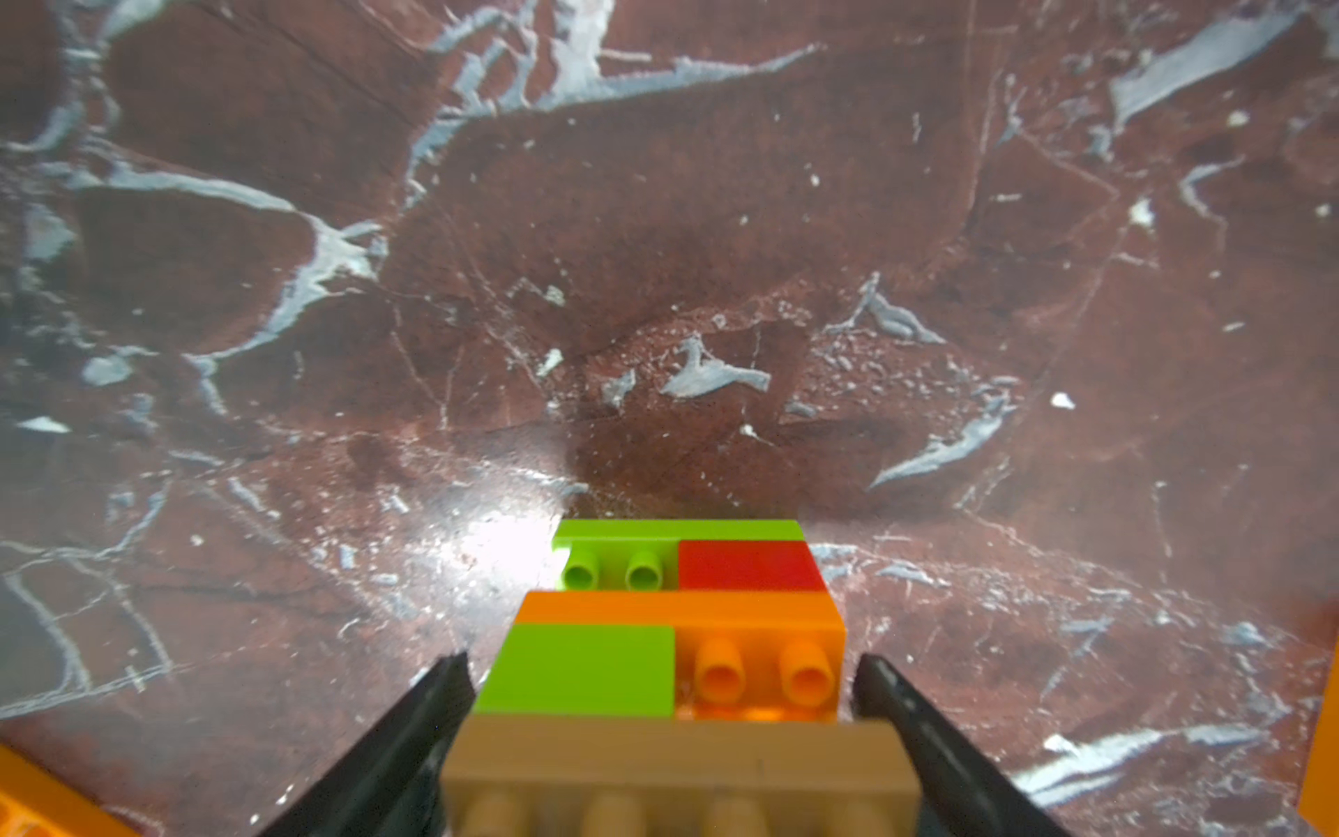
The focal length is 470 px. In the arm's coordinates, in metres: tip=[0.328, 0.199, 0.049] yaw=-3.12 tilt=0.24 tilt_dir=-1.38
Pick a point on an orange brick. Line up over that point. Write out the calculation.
Orange brick: at (760, 646)
Where the gripper would land: (661, 679)
Offset right in the picture ≈ 0.019 m
Offset up in the picture ≈ 0.010 m
Picture right, in the arm's axes = (cos(yaw), sin(yaw)) = (cos(-3.12), sin(-3.12)) = (-1.000, -0.022)
Picture up, in the arm's axes = (-sin(yaw), cos(yaw)) = (0.022, -1.000)
Move = offset right × picture right + offset up × picture up = 0.019 × (-1.000, -0.022) + 0.010 × (0.022, -1.000) = (-0.019, -0.010) m
Target = tip + move = (0.328, 0.199) + (-0.019, -0.010) = (0.309, 0.189) m
Length of the move = √((-0.019)² + (-0.010)²) = 0.021 m
Already lined up (within 0.02 m)? 0.021 ≥ 0.02, so no
